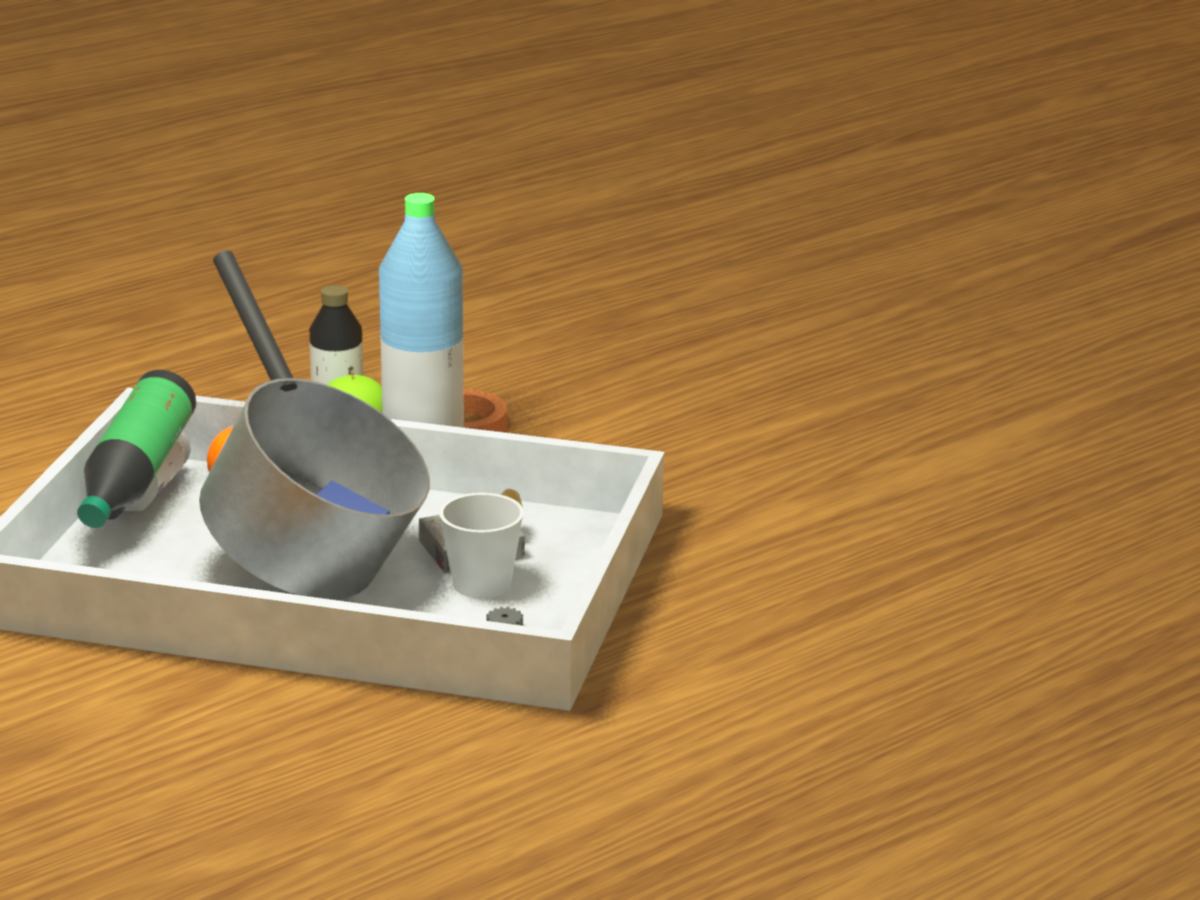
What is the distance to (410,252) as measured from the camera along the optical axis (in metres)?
2.611

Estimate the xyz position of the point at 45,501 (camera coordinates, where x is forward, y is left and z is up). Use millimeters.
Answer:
(2534, 561, -52)

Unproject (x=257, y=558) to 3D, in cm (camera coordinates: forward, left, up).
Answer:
(241.0, 32.9, -10.4)

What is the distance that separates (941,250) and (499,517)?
3.495 feet

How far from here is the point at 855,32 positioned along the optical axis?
425.0 cm

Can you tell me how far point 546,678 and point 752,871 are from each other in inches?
12.15

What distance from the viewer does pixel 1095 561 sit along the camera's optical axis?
2.578m

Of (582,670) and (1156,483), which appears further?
(1156,483)

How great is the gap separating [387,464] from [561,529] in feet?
0.661

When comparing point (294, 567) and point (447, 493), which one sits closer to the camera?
point (294, 567)

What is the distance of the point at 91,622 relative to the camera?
7.837ft

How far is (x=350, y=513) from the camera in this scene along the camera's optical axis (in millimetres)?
2375

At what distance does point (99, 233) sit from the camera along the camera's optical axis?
3358 millimetres

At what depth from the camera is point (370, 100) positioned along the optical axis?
388.1cm

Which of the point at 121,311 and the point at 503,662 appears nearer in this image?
the point at 503,662

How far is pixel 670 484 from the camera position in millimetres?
2719

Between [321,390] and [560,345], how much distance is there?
1.898ft
